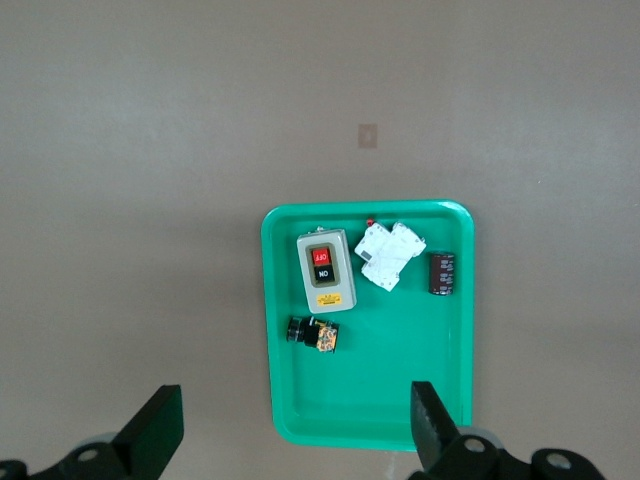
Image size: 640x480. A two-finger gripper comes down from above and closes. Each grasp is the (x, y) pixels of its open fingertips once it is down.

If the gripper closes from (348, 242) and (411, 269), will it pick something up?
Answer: No

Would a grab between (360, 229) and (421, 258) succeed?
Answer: Yes

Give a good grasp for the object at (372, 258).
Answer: [[358, 224], [409, 264]]

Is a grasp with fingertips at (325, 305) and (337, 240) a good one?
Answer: No

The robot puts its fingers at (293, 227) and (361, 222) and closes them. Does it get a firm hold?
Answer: No

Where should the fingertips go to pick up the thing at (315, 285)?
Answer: [[299, 272], [360, 263]]

